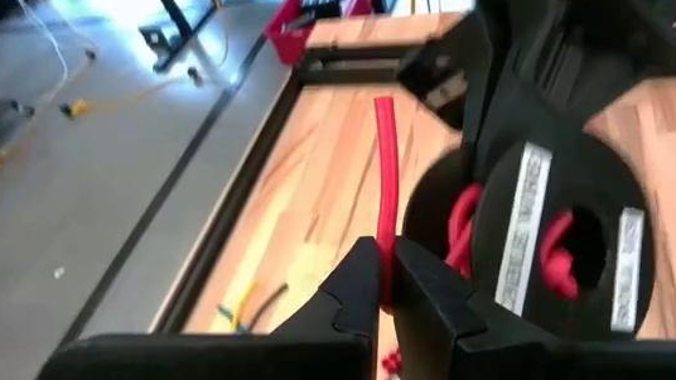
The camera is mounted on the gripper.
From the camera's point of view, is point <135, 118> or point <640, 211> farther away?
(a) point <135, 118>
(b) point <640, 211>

a

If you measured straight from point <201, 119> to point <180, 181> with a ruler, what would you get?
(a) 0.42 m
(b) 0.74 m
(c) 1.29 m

a

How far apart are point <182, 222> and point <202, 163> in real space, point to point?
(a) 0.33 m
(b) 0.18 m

a

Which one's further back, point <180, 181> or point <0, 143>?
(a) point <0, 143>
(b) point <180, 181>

a

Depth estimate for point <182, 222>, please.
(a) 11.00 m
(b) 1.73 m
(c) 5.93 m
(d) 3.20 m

b

